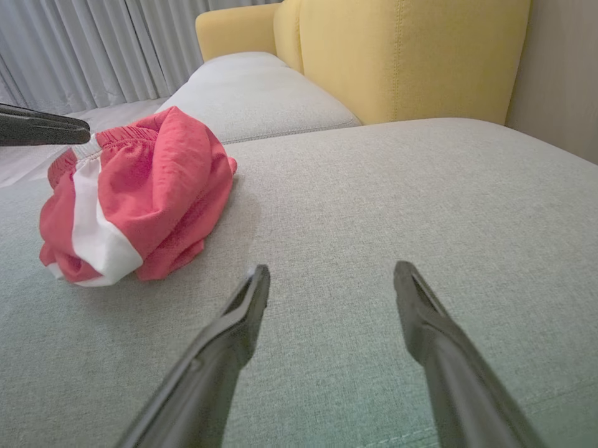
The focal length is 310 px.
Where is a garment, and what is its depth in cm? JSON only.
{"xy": [142, 182], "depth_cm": 21.0}
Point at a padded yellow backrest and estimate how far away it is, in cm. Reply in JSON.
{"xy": [413, 60], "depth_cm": 59.6}
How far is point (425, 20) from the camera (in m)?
0.556
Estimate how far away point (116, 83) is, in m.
3.179
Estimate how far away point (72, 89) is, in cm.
311.6
